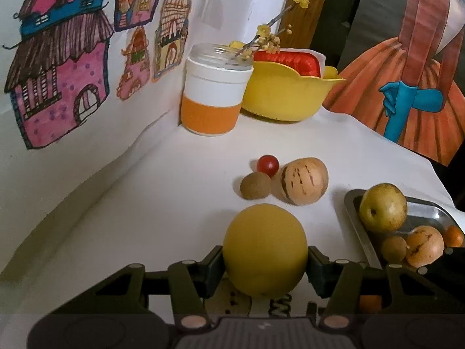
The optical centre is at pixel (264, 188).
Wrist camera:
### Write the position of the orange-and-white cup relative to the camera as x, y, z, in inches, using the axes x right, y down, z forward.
[-2.1, -5.1, 9.7]

